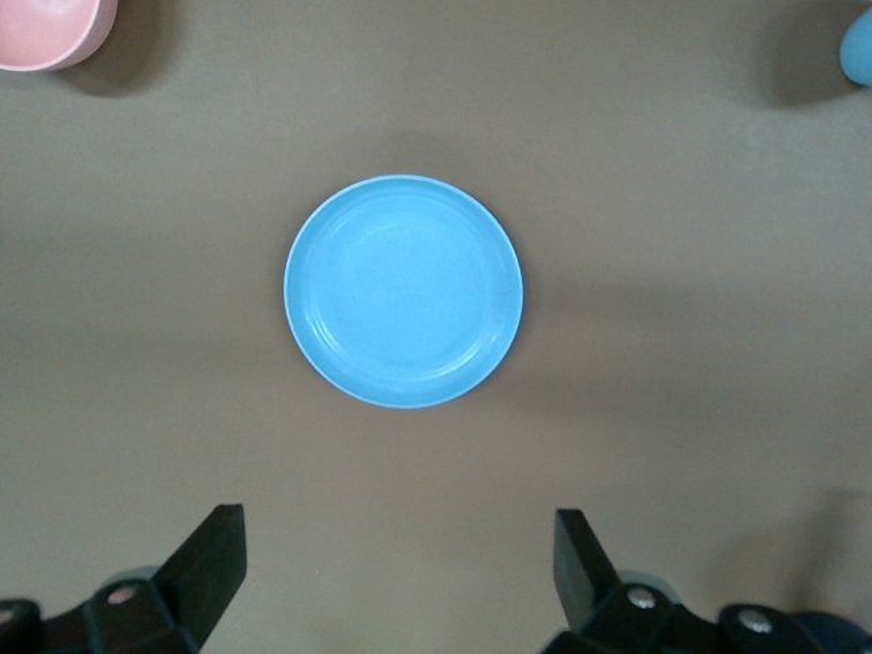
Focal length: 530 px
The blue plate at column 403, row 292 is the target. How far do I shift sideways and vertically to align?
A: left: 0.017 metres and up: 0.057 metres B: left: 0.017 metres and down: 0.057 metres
A: left: 0.017 metres and up: 0.057 metres
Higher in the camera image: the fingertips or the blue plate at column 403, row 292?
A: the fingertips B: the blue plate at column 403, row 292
B: the blue plate at column 403, row 292
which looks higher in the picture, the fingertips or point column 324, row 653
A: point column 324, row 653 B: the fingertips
B: the fingertips
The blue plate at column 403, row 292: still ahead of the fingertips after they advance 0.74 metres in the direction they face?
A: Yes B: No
B: No
